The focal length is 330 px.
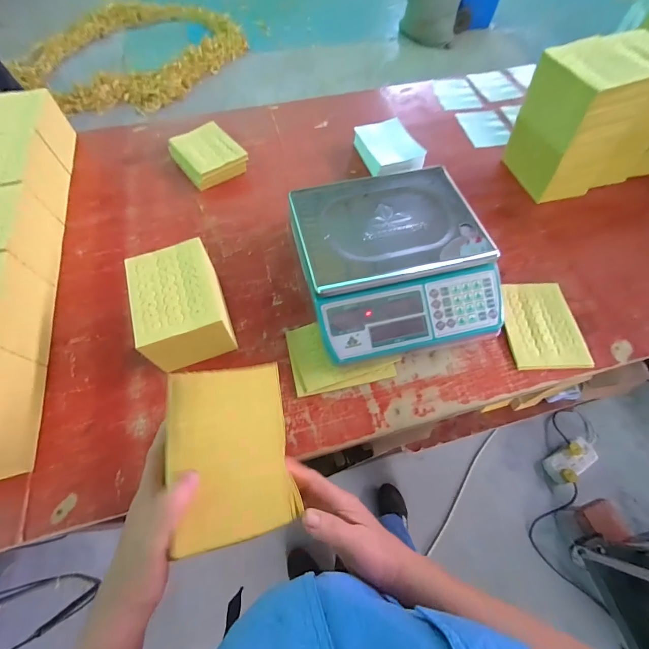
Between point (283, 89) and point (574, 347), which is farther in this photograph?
point (283, 89)

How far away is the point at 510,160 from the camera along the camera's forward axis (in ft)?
2.403

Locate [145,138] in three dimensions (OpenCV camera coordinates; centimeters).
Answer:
(-44.9, -46.6, 82.9)

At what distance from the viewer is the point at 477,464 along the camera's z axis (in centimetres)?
126.3

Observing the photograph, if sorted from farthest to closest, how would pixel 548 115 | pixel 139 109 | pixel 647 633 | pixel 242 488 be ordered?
pixel 139 109 > pixel 647 633 > pixel 548 115 > pixel 242 488

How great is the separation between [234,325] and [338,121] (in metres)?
0.632

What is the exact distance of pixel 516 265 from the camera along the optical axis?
0.636m

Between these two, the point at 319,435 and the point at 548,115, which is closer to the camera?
the point at 319,435

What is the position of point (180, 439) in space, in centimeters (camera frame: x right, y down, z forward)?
(-13.8, 11.0, 31.5)

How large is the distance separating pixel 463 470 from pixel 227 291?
1.146 metres

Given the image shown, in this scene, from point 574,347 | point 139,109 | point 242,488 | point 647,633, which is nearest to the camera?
point 242,488

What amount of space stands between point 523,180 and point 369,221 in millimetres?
407

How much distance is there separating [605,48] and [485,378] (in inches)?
24.23

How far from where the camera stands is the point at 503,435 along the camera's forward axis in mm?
1283

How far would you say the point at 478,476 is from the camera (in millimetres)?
1256

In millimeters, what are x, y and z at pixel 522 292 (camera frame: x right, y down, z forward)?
(350, -56, 584)

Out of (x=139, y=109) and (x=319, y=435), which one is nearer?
(x=319, y=435)

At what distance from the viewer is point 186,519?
0.283 m

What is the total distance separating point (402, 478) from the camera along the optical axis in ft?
4.095

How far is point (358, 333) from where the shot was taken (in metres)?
0.504

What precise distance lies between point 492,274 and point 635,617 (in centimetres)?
112.0

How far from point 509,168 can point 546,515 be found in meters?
1.150

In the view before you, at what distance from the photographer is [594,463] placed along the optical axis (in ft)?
4.155
